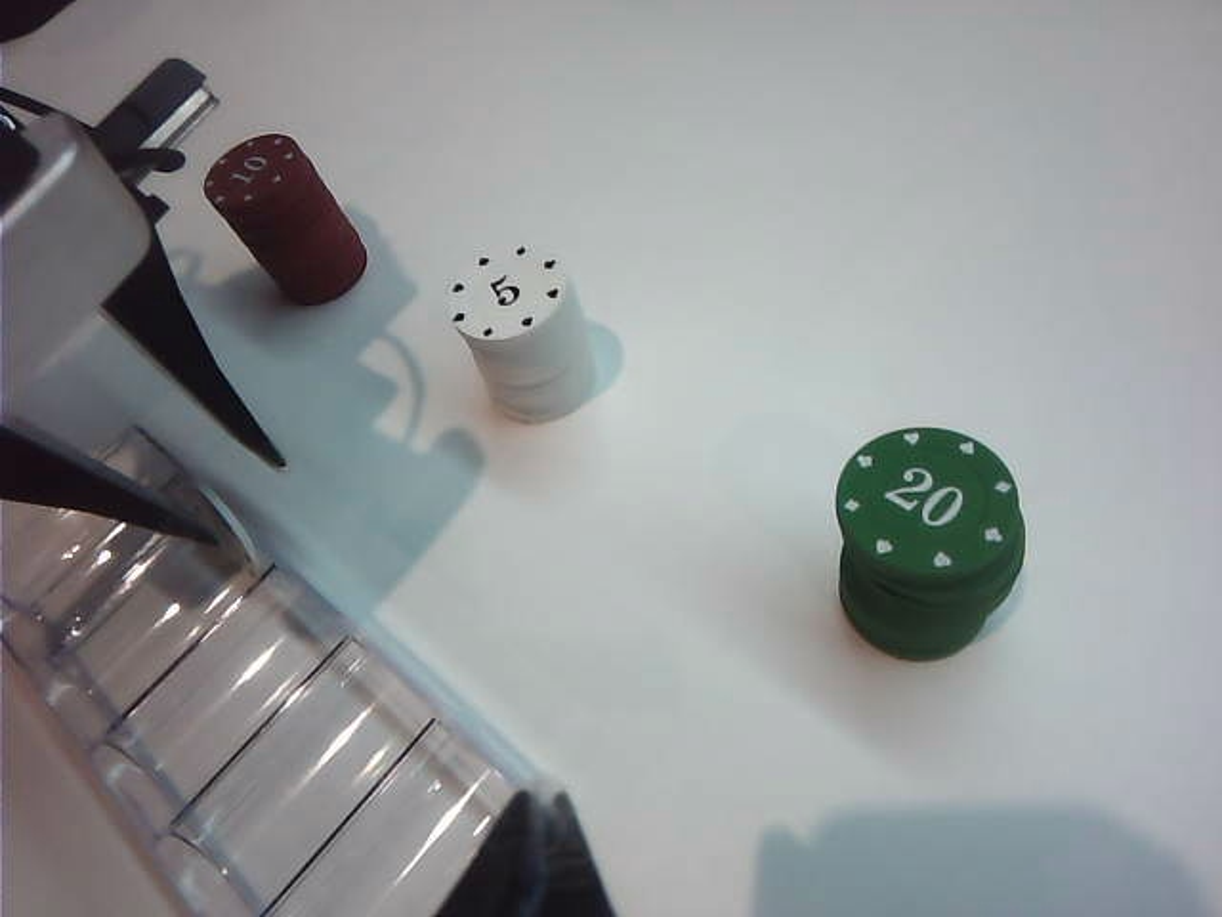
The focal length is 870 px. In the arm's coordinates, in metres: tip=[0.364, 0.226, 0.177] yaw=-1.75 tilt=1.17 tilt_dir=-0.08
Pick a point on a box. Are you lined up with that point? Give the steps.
Box: pixel (289, 734)
Where the gripper would land if lowered vertically: below the picture
Offset right in the picture ≈ -0.123 m
Offset up in the picture ≈ 0.053 m
Picture right, in the arm's axes = (cos(yaw), sin(yaw)) = (cos(-1.75), sin(-1.75)) = (-0.178, -0.984)
Picture up, in the arm's axes = (-sin(yaw), cos(yaw)) = (0.984, -0.178)
Move = offset right × picture right + offset up × picture up = -0.123 × (-0.178, -0.984) + 0.053 × (0.984, -0.178) = (0.074, 0.112) m
Target = tip + move = (0.364, 0.226) + (0.074, 0.112) = (0.438, 0.338) m
Length of the move = √(0.074² + 0.112²) = 0.134 m
Lined up (within 0.02 m)? 0.134 ≥ 0.02, so no
